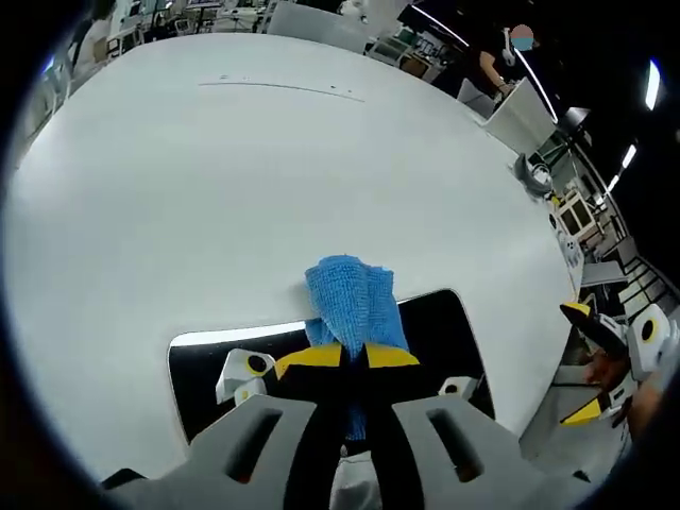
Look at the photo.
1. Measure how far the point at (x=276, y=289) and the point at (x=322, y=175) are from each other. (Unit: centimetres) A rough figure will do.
About 12 cm.
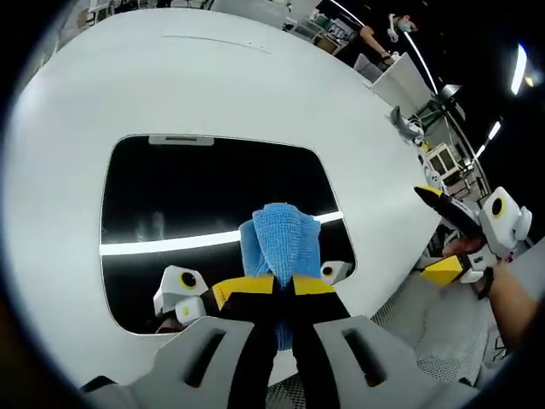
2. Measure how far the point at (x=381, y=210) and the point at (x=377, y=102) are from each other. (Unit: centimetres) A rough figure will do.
About 76 cm.
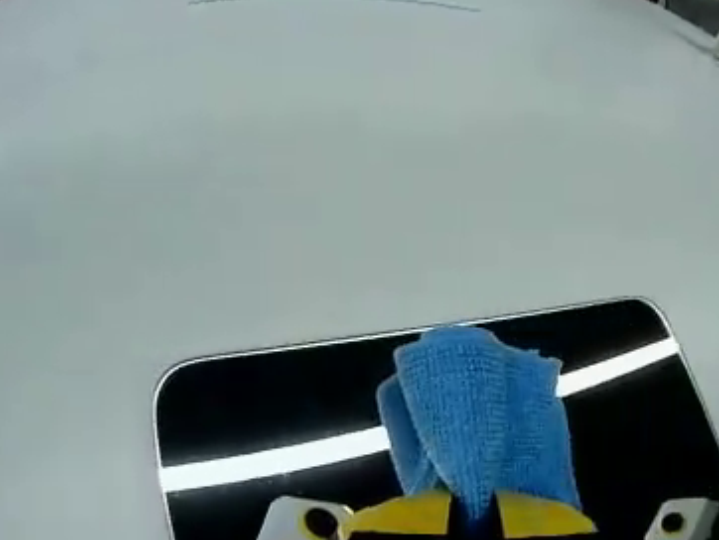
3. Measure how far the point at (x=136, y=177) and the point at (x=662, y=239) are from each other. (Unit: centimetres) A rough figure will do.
About 31 cm.
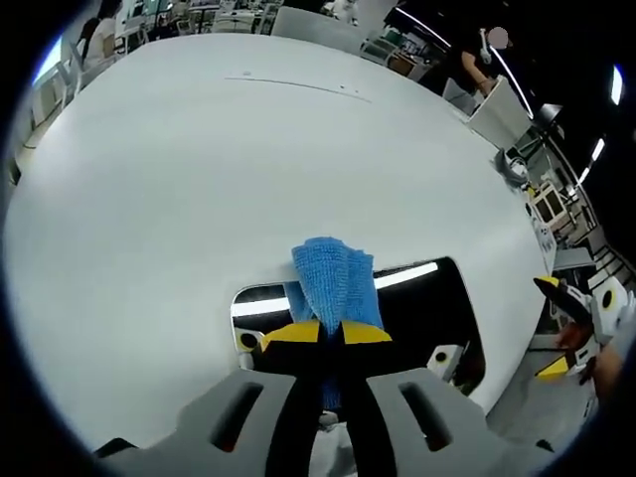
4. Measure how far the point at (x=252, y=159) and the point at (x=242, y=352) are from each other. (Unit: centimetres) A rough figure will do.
About 17 cm.
